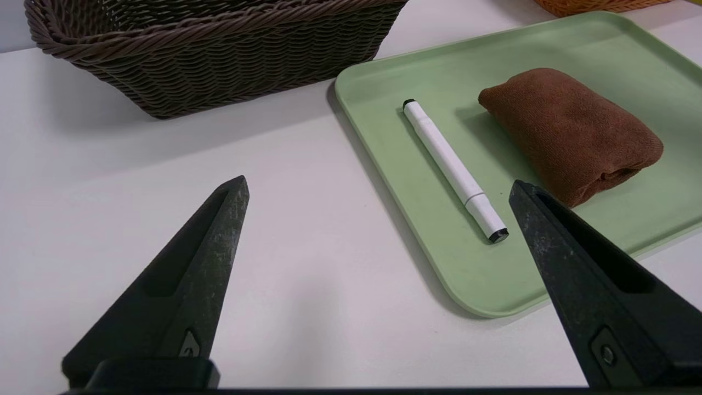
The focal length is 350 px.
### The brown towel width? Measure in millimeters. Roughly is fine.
72

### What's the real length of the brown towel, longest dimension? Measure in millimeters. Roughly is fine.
116

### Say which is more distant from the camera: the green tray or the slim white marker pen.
green tray

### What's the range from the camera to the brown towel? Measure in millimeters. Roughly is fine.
258

